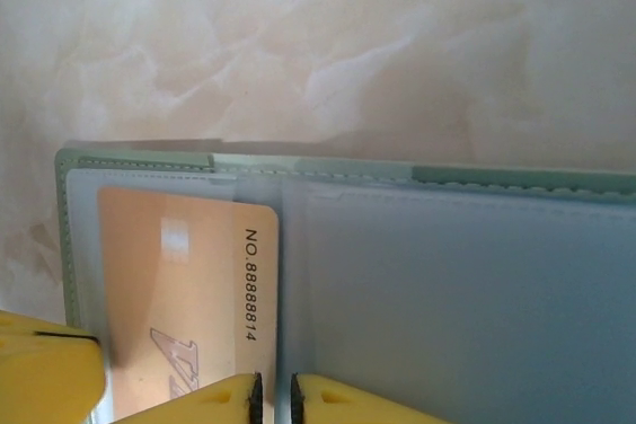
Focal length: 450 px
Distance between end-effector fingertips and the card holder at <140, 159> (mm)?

Distance is 67mm.

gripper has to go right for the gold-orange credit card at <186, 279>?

No

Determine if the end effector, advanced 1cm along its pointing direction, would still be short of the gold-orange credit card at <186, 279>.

Yes

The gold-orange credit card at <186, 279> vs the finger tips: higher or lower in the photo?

The gold-orange credit card at <186, 279> is higher in the photo.

